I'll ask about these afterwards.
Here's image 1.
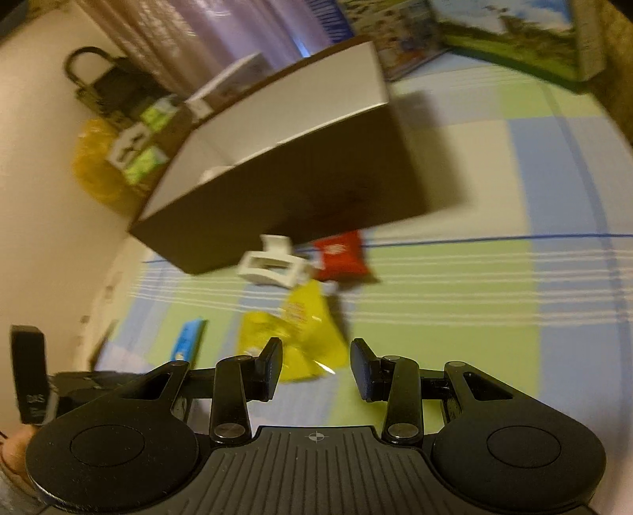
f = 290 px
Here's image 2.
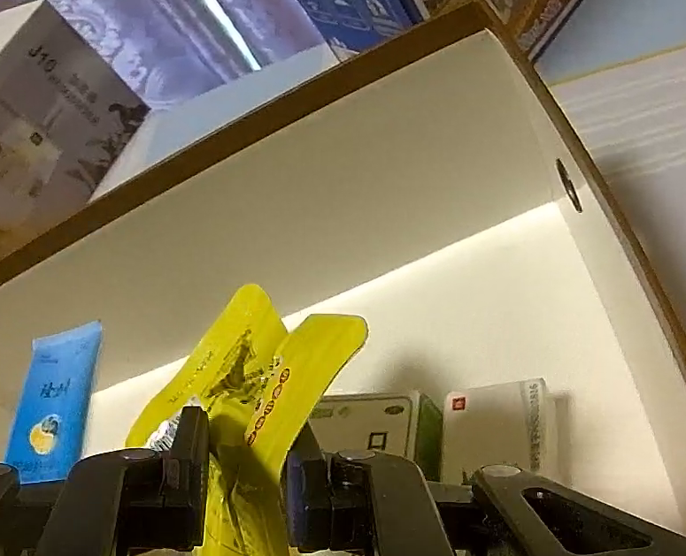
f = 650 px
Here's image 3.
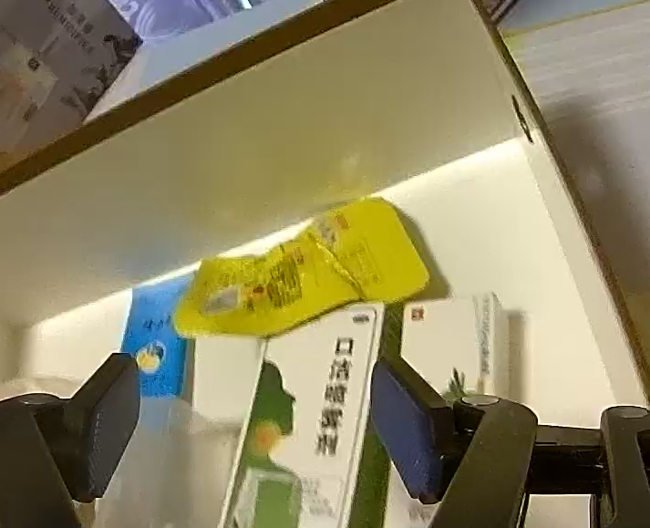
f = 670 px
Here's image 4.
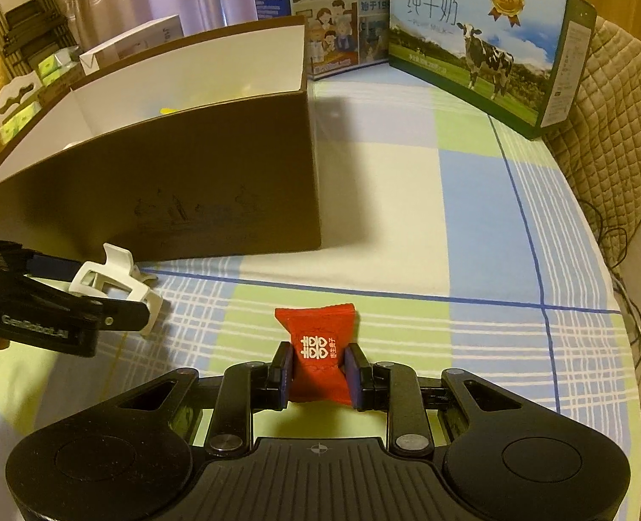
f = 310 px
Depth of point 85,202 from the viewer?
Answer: 17.5 cm
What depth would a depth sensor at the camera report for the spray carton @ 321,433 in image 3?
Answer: 26.7 cm
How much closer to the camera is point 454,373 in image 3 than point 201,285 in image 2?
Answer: 4.7 cm
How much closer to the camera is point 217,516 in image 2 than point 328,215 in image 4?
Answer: 12.7 cm
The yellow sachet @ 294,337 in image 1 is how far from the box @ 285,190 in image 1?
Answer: 12.8 cm
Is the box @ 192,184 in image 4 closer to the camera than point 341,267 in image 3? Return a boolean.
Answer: true
